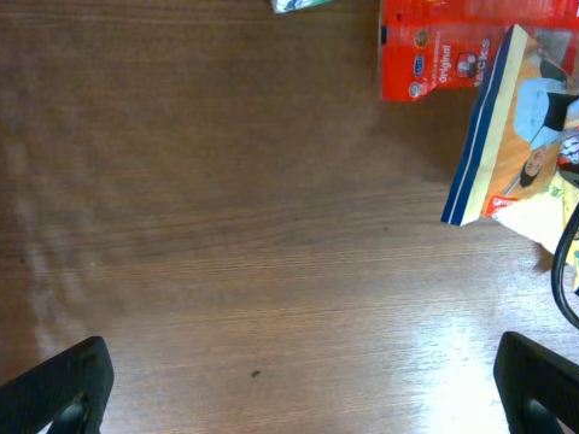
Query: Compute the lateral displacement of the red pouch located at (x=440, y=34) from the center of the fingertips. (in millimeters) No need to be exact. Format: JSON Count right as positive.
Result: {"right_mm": 93}
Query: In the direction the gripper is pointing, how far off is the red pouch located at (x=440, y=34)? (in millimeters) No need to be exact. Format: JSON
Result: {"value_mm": 227}
